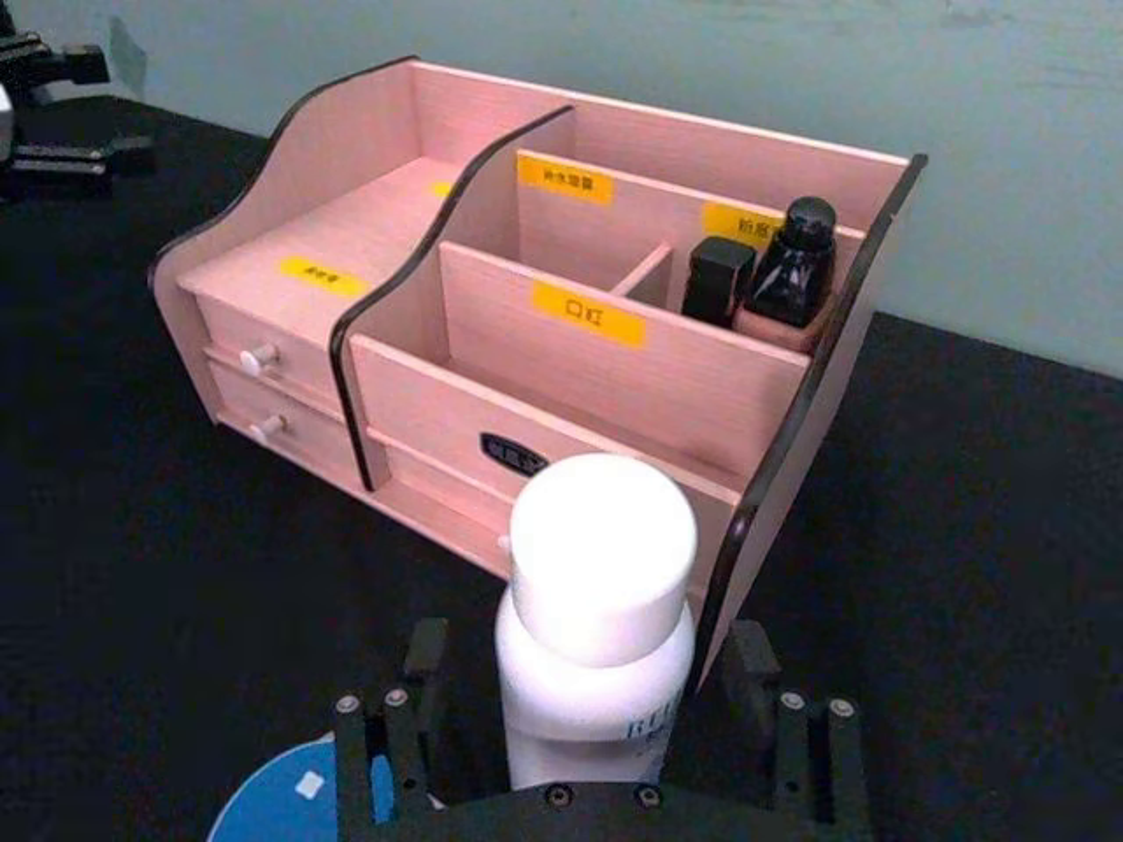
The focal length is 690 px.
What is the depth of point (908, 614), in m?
0.277
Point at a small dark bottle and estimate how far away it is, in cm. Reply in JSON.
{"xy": [793, 272], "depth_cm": 23.6}
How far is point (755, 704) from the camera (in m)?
0.140
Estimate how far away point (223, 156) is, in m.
0.636
